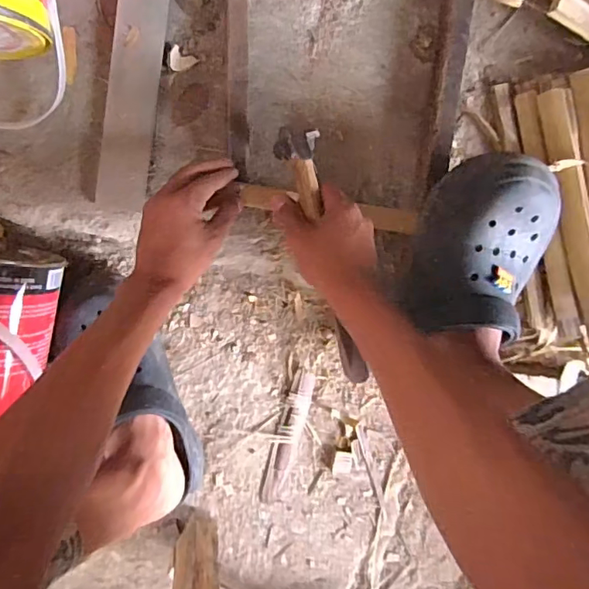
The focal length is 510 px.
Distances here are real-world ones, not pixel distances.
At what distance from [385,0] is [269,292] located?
34.9 centimetres

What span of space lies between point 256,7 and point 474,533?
1.667 feet

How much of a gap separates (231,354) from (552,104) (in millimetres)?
446

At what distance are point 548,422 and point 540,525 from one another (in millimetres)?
144

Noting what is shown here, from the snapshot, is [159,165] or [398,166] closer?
[159,165]

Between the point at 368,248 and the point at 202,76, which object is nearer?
the point at 368,248

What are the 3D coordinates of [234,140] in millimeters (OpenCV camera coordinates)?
(-64, -160, 510)

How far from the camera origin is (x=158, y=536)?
641mm

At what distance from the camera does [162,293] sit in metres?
0.420

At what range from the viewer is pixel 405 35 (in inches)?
22.18

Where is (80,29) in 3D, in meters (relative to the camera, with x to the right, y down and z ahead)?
(-0.227, -0.282, 0.487)

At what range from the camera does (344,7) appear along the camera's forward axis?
54.6 centimetres

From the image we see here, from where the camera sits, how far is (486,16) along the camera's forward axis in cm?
57.7

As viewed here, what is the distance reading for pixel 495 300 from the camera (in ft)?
1.653

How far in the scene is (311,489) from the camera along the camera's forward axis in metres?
0.669

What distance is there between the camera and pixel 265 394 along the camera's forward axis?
635 mm

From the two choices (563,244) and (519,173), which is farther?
(563,244)

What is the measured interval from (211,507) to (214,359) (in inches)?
7.27

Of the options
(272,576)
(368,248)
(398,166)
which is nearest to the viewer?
(368,248)

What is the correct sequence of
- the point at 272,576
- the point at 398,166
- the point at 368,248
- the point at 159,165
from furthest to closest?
1. the point at 272,576
2. the point at 398,166
3. the point at 159,165
4. the point at 368,248

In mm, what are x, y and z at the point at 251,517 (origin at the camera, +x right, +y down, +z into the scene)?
(-60, 274, 659)

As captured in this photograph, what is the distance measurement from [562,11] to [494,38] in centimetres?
6.5

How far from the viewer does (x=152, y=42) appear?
498mm
